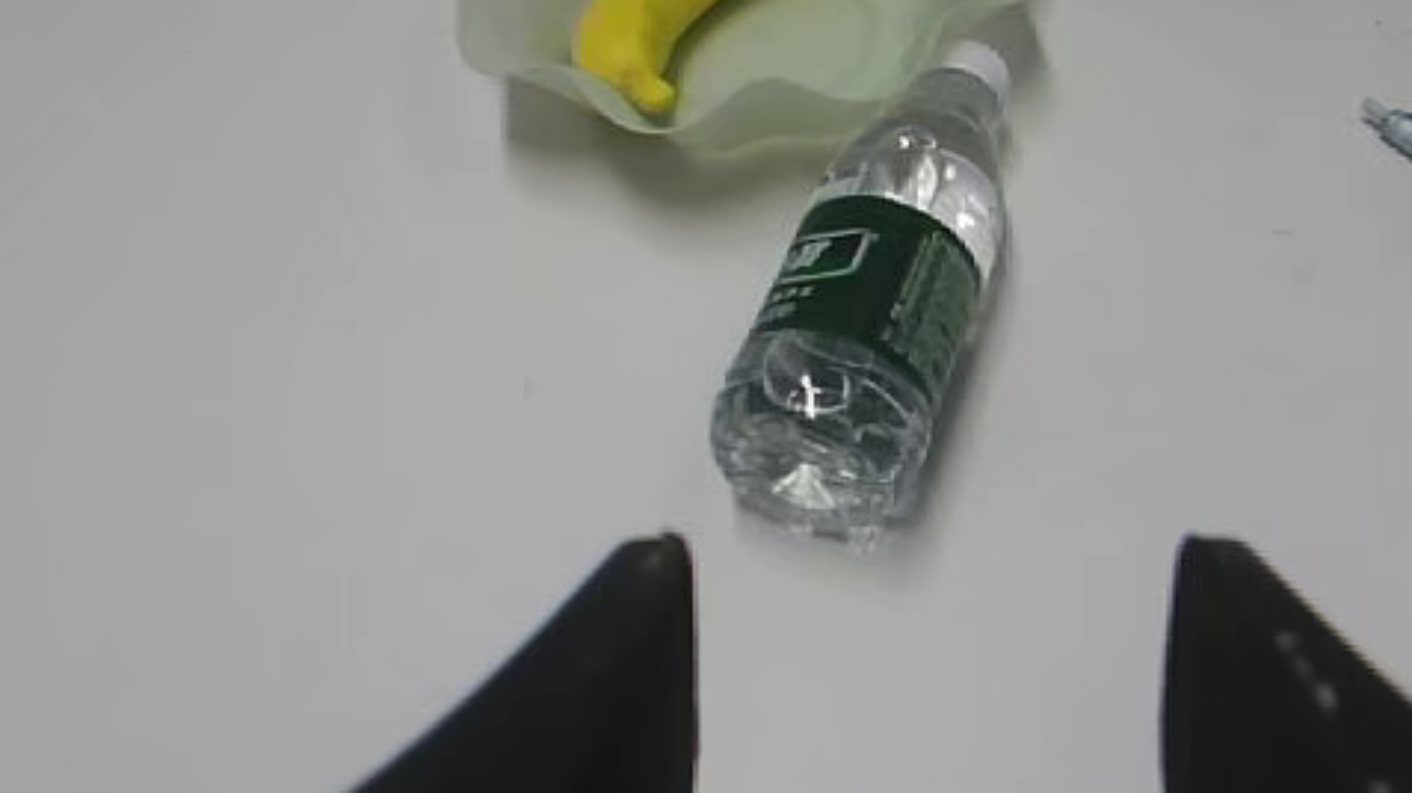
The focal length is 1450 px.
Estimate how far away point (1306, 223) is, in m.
0.488
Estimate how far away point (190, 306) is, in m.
0.479
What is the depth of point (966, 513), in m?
0.416
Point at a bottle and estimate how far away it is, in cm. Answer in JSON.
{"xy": [824, 415], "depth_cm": 38.1}
